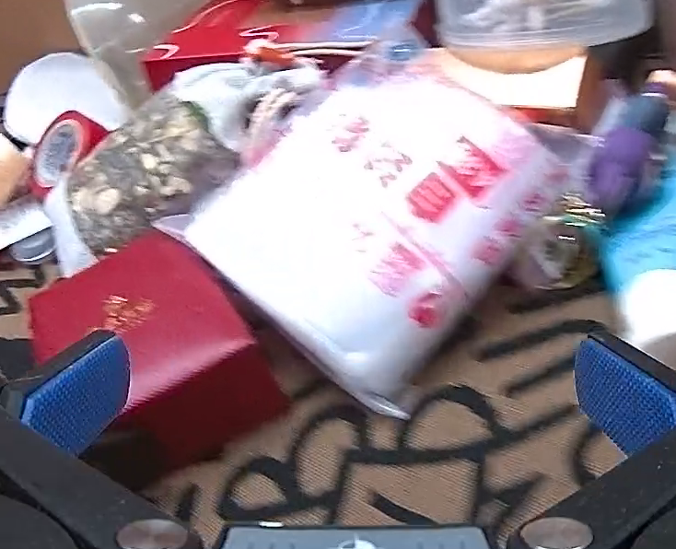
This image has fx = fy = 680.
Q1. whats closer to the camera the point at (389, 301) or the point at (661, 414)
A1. The point at (661, 414)

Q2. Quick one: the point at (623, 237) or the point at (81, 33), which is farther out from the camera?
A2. The point at (81, 33)

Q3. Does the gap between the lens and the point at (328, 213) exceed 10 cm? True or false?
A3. True

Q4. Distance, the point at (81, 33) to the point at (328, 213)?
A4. 22.8 cm

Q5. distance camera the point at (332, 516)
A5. 19.0 cm

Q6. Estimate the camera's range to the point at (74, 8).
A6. 35.3 cm

